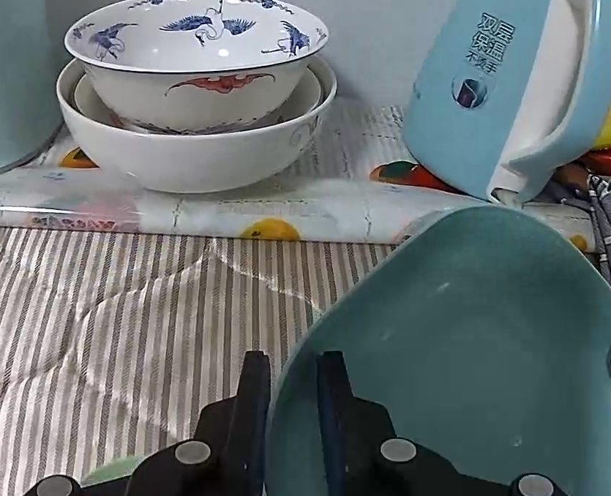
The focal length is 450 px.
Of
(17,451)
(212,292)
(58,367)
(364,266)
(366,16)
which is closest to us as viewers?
(17,451)

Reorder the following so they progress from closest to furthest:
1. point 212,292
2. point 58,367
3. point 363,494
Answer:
point 363,494 < point 58,367 < point 212,292

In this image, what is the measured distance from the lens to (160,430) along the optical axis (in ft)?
0.68

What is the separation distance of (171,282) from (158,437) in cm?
9.5

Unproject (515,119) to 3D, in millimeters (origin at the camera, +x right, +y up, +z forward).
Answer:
(151, 92, 289)

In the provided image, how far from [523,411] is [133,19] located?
0.36 meters

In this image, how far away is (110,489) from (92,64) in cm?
21.9

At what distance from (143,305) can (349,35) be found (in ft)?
1.00

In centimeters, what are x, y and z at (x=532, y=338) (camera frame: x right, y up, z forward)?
(8.6, -3.4, 15.2)

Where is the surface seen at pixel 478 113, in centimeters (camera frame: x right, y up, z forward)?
(12.7, 9.9, 30.3)

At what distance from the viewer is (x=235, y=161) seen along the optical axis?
0.814 feet

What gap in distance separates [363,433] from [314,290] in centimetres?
19.0

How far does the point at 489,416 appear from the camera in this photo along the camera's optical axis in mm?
143

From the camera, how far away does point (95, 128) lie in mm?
224

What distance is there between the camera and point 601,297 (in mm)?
142

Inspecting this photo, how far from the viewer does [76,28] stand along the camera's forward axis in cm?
25.4

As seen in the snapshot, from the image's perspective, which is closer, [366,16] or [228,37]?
[228,37]

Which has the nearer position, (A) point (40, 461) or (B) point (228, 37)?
(A) point (40, 461)

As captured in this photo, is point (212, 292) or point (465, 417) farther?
point (212, 292)

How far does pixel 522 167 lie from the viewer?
29.2 centimetres

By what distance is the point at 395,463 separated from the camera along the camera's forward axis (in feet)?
0.25

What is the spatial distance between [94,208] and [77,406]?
0.12 m

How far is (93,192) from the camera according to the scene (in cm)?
27.1
